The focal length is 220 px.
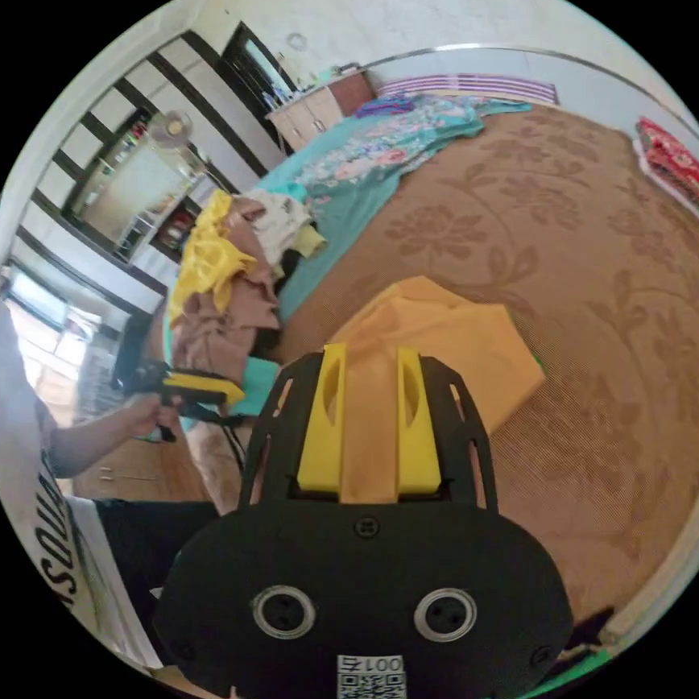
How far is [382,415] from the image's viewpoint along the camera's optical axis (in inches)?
13.04

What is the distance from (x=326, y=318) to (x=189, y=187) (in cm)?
377.5

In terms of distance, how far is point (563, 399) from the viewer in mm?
224

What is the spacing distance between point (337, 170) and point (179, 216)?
11.439ft

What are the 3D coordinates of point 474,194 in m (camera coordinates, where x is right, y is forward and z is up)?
(0.305, 0.428, 0.387)

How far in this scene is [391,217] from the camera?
50.8cm

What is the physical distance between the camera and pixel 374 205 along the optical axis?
546 millimetres

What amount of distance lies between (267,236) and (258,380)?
0.403 m

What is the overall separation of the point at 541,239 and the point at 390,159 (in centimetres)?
59.5

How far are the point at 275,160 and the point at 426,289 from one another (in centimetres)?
408.7

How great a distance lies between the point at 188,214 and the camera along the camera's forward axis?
2657mm

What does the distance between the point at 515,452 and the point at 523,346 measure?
0.156 meters

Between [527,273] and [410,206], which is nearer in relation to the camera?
[527,273]

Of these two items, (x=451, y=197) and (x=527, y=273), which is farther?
(x=451, y=197)

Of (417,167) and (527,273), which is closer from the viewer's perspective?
(527,273)

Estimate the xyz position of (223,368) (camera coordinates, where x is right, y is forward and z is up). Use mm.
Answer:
(-235, 384, -34)

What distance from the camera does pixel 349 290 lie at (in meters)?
0.474

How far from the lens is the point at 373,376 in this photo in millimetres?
362

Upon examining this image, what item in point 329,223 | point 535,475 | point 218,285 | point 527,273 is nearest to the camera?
point 535,475

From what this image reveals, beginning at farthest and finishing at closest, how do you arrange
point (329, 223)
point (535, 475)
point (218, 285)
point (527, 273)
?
point (329, 223) → point (218, 285) → point (527, 273) → point (535, 475)

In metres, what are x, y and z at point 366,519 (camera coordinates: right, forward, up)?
(0.004, 0.046, -0.042)

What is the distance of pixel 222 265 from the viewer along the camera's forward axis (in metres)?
0.449

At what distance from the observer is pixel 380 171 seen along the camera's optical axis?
582 mm
